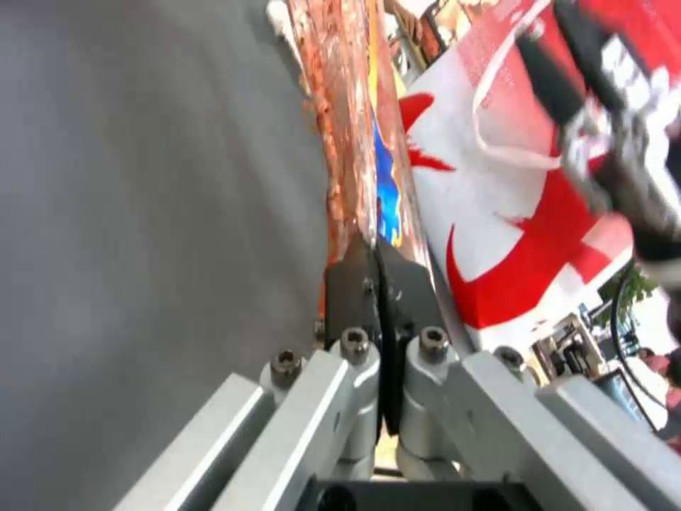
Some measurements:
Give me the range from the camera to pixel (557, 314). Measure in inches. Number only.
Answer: 13.7
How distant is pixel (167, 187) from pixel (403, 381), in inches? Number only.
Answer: 5.2
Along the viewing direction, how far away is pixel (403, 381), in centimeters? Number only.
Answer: 10.2
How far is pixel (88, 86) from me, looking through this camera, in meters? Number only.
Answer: 0.156
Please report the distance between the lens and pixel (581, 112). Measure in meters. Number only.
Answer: 0.224
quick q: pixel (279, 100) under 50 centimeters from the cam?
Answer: Yes
